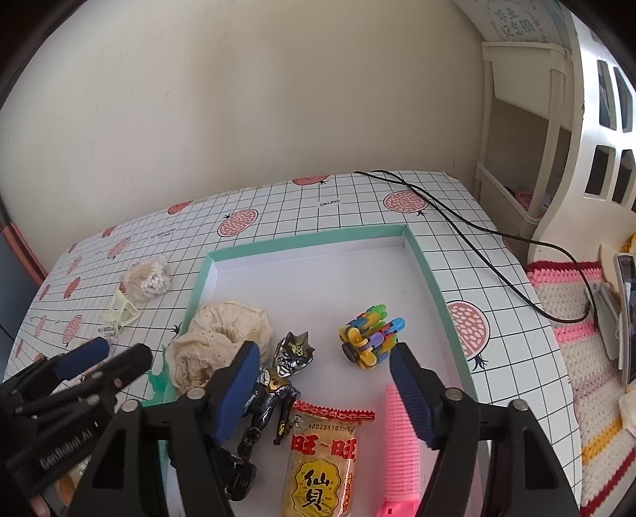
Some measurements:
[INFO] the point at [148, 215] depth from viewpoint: 46.7 centimeters.
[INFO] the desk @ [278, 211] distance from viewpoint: 35.9 centimeters.
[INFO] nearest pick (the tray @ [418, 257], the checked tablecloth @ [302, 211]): The tray.
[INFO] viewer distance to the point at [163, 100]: 32.5 centimeters.
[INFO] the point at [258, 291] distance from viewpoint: 25.0 centimeters.
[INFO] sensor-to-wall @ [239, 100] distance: 35.2 centimeters.
